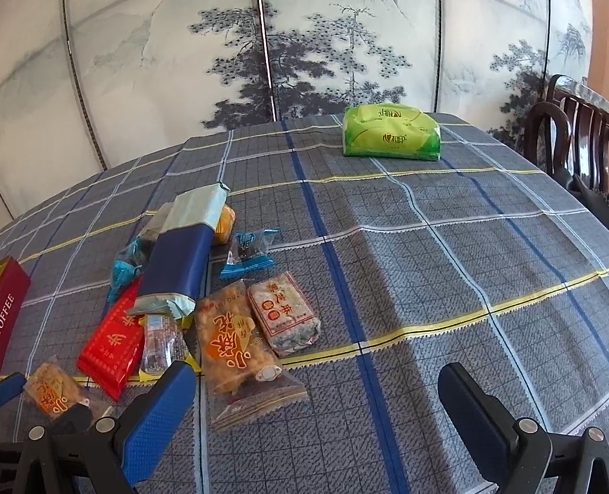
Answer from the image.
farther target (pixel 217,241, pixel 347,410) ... pixel 217,241
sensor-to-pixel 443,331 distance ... 17.1 cm
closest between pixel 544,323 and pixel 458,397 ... pixel 458,397
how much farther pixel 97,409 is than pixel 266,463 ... 2.1 cm
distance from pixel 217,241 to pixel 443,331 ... 20.0 cm
